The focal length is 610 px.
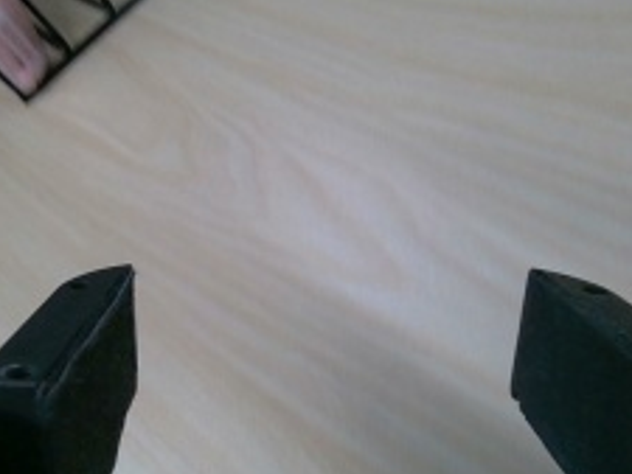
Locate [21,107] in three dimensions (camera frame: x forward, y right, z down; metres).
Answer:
(0.295, -0.147, -0.064)

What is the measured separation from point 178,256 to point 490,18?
14.6cm

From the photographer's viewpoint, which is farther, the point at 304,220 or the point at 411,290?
the point at 304,220

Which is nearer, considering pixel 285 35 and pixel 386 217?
pixel 386 217

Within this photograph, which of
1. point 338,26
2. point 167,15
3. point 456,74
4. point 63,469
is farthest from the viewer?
point 167,15

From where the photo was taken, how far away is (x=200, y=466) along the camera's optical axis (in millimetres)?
176

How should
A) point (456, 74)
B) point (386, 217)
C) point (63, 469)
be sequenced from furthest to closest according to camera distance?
point (456, 74) > point (386, 217) > point (63, 469)

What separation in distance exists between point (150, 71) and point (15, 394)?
240mm

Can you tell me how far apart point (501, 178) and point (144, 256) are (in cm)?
12.7

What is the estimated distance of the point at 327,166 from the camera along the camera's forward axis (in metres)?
0.221

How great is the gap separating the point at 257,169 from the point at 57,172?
9.7 centimetres

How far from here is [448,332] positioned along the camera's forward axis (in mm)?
177

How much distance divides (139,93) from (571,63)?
17.6 cm

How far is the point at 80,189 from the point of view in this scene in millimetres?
252

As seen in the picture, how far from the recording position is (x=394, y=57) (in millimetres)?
240

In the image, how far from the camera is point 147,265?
0.724ft

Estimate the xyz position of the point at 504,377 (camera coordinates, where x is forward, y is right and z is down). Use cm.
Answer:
(16.7, 5.0, 3.8)

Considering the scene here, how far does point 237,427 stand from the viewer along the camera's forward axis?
179 mm

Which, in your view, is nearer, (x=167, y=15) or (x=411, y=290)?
(x=411, y=290)

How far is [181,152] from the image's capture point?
24.6 centimetres

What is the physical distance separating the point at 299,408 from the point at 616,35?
16.3 centimetres

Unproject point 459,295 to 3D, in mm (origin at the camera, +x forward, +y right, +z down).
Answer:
(182, 41, 17)

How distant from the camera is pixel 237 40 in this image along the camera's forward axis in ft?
0.896
